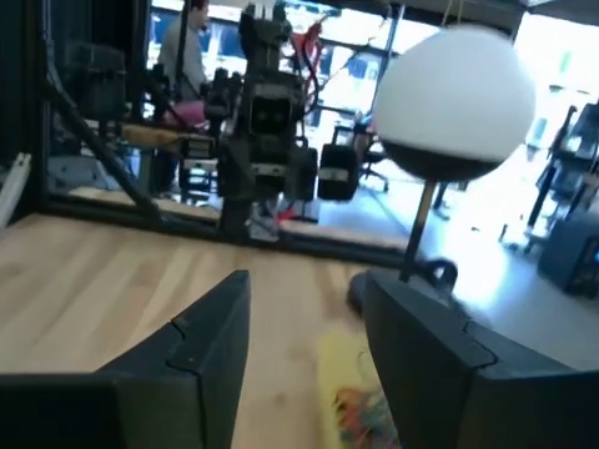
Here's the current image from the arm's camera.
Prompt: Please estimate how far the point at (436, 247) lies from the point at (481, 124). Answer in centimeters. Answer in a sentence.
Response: The point at (436, 247) and the point at (481, 124) are 336.0 cm apart.

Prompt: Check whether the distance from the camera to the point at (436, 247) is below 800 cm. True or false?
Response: true

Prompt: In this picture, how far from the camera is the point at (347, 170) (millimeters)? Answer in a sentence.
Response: The estimated depth of the point at (347, 170) from the camera is 432 mm.

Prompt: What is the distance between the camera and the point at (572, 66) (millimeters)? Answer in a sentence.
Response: The camera is separated from the point at (572, 66) by 4357 mm.

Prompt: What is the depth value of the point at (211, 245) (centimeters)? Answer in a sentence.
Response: From the lens, the point at (211, 245) is about 73.3 cm away.

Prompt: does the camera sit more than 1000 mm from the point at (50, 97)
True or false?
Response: false

